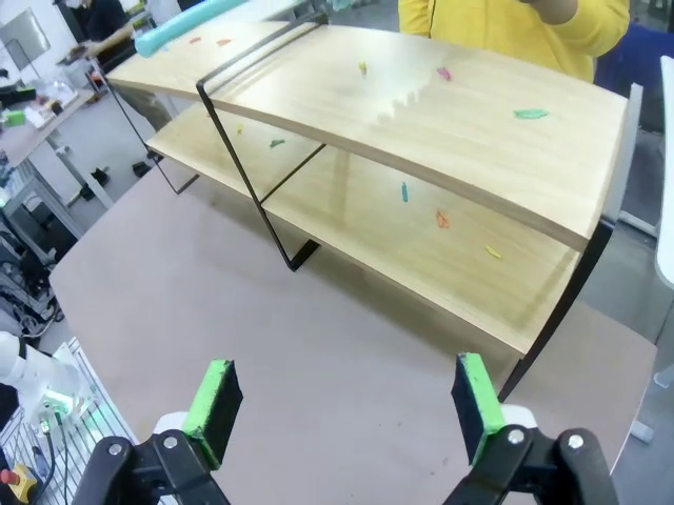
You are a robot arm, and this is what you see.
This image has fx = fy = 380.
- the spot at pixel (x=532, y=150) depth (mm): 240
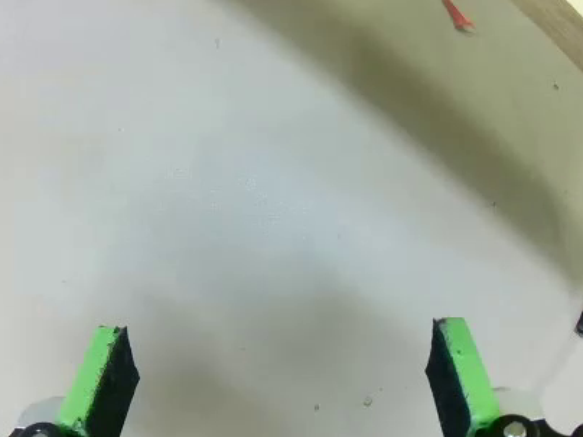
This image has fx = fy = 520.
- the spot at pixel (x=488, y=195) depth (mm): 266
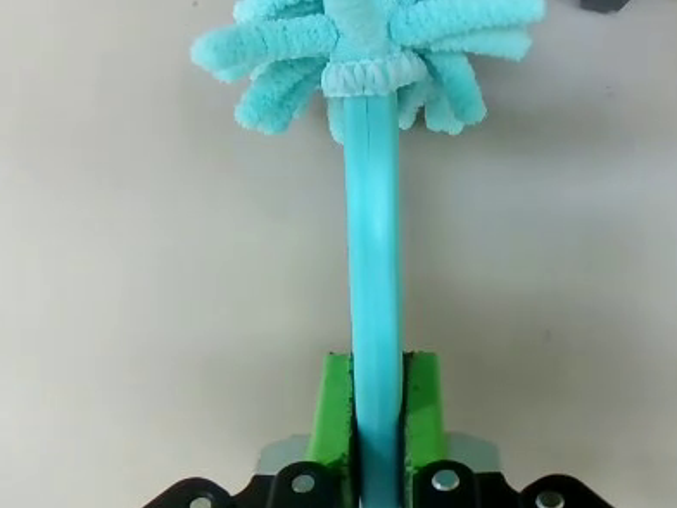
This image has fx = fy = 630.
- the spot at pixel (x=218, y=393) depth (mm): 210
